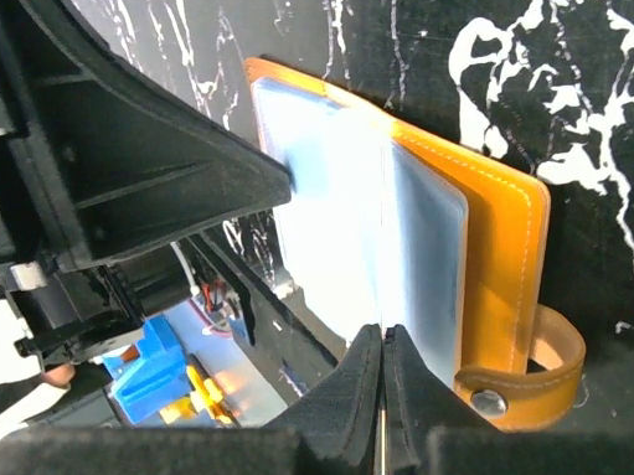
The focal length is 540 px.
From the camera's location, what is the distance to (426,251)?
0.170m

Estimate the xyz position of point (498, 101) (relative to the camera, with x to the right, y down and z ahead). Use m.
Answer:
(0.046, -0.035, 0.133)

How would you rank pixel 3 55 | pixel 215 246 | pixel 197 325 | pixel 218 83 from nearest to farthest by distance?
pixel 3 55, pixel 218 83, pixel 215 246, pixel 197 325

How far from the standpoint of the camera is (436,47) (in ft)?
0.475

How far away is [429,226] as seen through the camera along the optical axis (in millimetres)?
163

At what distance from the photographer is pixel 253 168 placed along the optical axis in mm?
213

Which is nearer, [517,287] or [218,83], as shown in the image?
[517,287]

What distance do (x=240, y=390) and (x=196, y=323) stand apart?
10.1cm

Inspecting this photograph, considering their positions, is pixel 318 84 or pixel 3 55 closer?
pixel 3 55

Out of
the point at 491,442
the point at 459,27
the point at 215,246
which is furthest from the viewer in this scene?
the point at 215,246

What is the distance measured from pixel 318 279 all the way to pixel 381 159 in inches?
3.59

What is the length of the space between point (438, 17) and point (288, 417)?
108 millimetres

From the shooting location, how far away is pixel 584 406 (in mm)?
151

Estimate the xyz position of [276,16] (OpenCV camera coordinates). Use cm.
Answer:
(-1.4, -8.2, 20.9)

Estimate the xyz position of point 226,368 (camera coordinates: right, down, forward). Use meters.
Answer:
(-0.103, 0.154, 0.638)

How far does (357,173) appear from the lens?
19.1cm

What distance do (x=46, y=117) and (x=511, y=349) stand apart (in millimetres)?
156

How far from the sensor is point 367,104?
179mm

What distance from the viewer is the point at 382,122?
0.173m

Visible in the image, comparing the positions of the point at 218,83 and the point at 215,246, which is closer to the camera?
the point at 218,83

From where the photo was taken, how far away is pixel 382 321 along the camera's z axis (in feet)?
0.700

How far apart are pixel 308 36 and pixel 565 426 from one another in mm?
159
